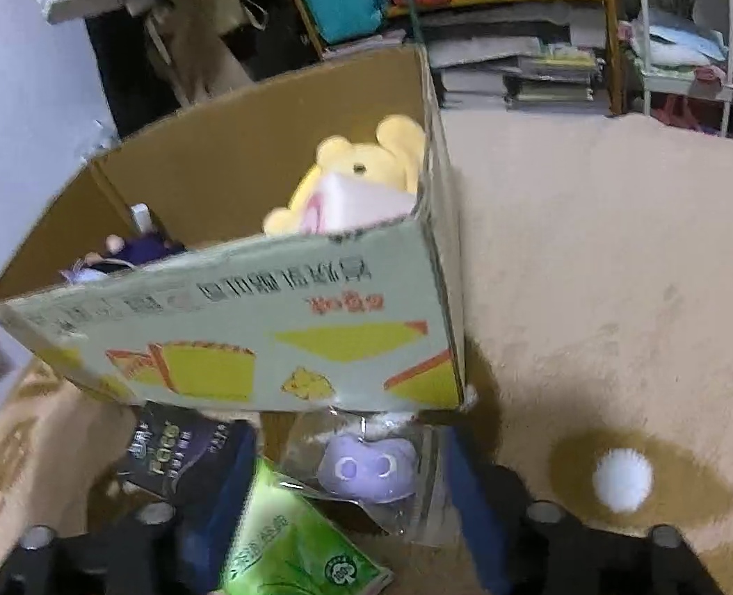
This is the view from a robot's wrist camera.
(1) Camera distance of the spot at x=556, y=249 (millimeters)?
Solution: It's 229 mm away.
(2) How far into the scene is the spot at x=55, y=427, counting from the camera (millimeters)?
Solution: Around 257 mm.
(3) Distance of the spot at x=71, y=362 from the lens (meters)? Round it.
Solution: It's about 0.20 m away.
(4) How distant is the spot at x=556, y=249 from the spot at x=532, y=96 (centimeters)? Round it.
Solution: About 83 cm.
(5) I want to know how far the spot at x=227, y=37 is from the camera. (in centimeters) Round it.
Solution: Approximately 87 cm.
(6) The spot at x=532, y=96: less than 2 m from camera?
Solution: yes
